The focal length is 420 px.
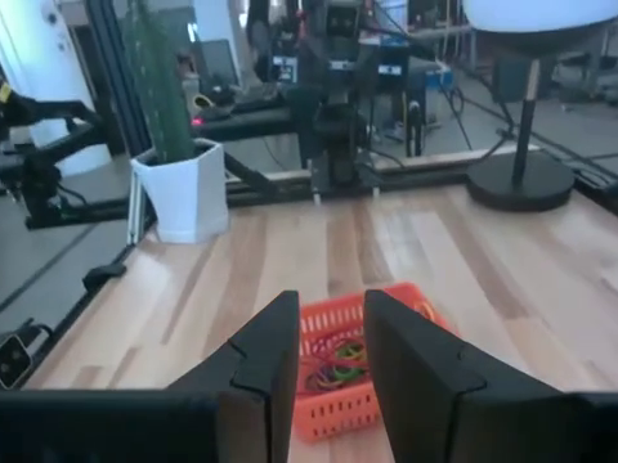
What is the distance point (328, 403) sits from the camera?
0.30 metres

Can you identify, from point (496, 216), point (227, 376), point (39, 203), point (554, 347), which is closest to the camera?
point (227, 376)

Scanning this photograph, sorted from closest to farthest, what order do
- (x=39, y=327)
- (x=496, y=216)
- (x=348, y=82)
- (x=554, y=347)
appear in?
(x=554, y=347) < (x=39, y=327) < (x=348, y=82) < (x=496, y=216)

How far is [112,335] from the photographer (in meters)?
0.48

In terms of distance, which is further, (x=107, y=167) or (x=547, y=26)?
(x=107, y=167)

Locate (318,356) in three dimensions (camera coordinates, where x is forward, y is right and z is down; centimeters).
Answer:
(39.4, 0.9, 11.9)

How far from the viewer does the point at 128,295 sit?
1.830 feet

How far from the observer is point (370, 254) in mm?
577

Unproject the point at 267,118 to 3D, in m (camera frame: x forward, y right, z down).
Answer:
(1.220, -0.124, -0.329)

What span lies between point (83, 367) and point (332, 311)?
279mm

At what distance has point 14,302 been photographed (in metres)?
2.01

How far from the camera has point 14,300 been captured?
203.2cm

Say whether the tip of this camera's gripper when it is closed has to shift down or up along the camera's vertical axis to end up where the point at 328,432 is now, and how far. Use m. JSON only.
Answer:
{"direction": "down", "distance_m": 0.134}

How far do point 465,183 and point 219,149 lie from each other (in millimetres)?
435

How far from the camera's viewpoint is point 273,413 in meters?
0.06

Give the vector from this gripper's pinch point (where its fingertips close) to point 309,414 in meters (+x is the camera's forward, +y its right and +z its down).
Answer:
(0.187, -0.006, 0.112)

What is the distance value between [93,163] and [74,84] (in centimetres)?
80.9

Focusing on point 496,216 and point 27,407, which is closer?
point 27,407

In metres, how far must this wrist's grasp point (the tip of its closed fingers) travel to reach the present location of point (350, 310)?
0.30

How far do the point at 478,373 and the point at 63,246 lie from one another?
296.0 centimetres

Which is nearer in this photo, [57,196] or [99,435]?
[99,435]

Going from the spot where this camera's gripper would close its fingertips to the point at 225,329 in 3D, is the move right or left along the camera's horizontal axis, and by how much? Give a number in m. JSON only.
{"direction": "left", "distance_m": 0.100}

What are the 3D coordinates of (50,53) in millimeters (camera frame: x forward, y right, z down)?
(3474, -2217, -1529)

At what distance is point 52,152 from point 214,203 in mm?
386

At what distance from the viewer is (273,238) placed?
2.154ft

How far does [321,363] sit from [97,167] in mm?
3651

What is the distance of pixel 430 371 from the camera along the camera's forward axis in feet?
0.22
